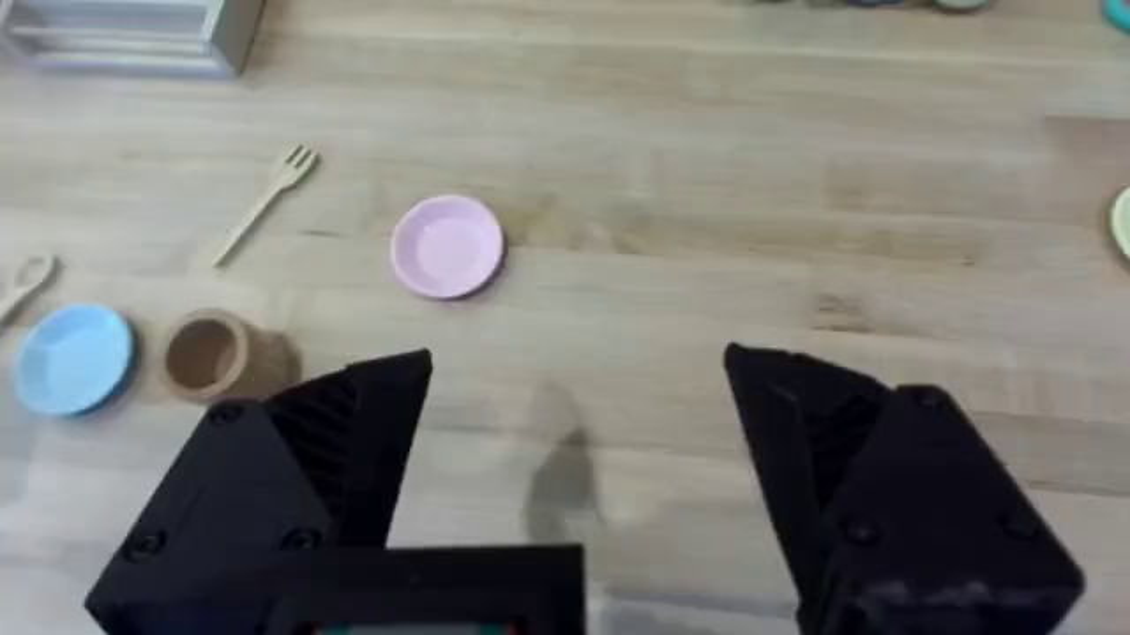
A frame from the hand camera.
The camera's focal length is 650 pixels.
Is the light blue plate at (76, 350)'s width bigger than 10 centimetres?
No
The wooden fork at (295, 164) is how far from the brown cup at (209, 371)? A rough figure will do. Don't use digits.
Seventeen centimetres
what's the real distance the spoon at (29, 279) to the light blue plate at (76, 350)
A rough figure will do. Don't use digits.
Seven centimetres
